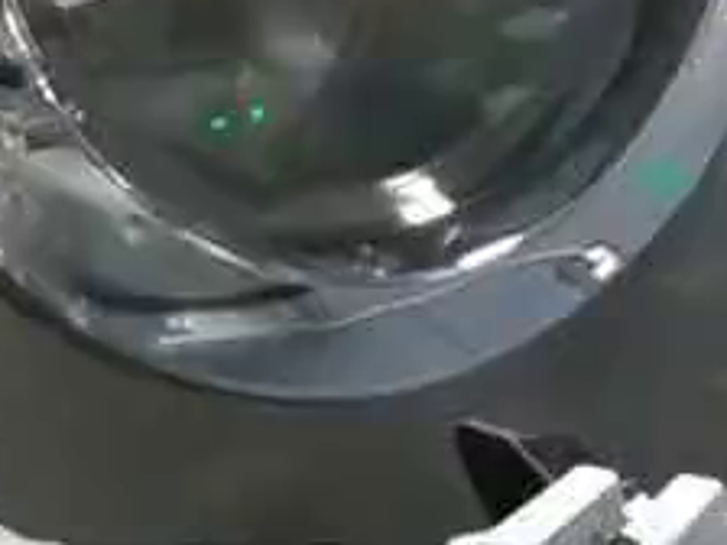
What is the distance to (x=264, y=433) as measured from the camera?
1.994 feet

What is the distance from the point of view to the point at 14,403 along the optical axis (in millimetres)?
543

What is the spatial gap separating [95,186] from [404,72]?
0.608ft

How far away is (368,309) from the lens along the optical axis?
0.564 m

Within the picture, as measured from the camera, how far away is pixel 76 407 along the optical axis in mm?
557

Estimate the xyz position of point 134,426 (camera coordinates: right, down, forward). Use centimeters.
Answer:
(-12.5, 8.3, 57.3)

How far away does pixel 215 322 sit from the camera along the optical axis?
1.752 ft

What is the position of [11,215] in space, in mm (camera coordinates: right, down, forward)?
(-165, -26, 481)

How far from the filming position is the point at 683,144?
62.6 centimetres

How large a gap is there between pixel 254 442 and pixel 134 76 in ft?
0.711

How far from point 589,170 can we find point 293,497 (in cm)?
24.6

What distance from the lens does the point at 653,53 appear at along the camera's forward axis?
0.615 metres

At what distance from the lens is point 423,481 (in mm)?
659

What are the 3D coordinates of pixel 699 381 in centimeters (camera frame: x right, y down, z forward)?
(20.9, 6.8, 73.8)

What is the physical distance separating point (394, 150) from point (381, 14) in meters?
0.075

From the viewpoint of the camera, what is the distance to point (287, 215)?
22.47 inches

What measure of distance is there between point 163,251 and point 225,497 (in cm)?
15.8

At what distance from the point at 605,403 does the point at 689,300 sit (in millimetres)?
86
